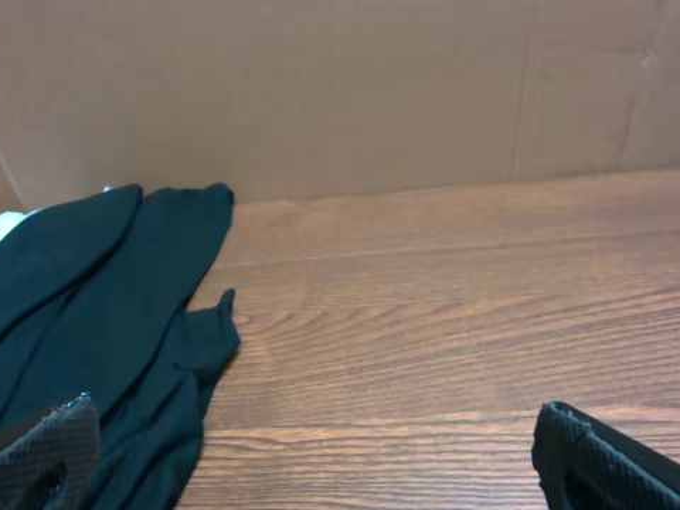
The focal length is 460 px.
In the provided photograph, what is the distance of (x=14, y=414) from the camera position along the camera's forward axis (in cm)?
28.3

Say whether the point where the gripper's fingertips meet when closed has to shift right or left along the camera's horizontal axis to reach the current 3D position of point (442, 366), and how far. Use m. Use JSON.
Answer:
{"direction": "right", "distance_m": 0.079}

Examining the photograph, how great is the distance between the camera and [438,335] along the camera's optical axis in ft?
1.20

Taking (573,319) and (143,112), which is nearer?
(573,319)

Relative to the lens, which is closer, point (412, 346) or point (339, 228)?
point (412, 346)

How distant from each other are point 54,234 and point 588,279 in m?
0.54

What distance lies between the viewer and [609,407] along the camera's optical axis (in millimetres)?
297

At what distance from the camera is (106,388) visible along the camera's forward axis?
0.30 meters

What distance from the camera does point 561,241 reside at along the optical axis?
479mm

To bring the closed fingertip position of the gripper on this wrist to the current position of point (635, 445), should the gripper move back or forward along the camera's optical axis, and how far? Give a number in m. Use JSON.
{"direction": "back", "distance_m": 0.020}

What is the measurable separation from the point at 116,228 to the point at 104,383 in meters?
0.24

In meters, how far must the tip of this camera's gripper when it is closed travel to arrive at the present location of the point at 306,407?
0.23

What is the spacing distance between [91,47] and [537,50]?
1.681 feet

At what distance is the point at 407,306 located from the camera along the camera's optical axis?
1.314ft

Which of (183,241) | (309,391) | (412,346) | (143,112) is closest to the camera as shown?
(309,391)

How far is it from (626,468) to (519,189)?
1.882 feet

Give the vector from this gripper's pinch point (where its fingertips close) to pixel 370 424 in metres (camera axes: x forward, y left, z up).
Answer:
(0.200, -0.024, -0.074)

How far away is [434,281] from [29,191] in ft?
1.79

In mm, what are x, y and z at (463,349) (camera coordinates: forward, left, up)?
(351, -93, -71)

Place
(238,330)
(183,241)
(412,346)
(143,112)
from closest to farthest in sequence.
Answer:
1. (412,346)
2. (238,330)
3. (183,241)
4. (143,112)

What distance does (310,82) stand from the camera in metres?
0.54

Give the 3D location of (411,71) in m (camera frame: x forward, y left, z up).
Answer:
(0.544, -0.083, 0.215)

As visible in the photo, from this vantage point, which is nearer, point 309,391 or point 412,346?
point 309,391

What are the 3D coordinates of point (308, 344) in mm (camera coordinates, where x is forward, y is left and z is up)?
(365, 26, -71)

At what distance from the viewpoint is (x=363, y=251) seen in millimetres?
489

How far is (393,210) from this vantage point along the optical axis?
0.57m

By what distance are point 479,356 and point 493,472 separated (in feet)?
0.32
